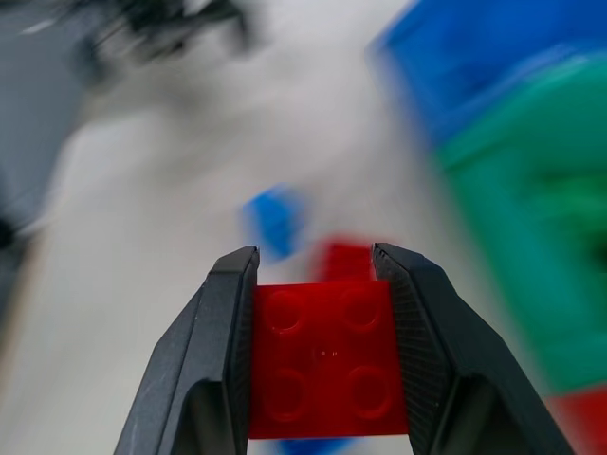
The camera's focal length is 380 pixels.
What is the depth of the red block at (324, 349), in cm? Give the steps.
Real size ≈ 3.1 cm
Edge pixels: (321, 281), (328, 437)
Size in the image = √((328 − 321)² + (437 − 281)²) = 156 px
Distance = focal length × real size / size in the image = 380 × 3.1 / 156 = 7.6 cm
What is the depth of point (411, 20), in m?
0.245
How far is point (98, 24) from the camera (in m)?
0.223
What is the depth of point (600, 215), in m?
0.173
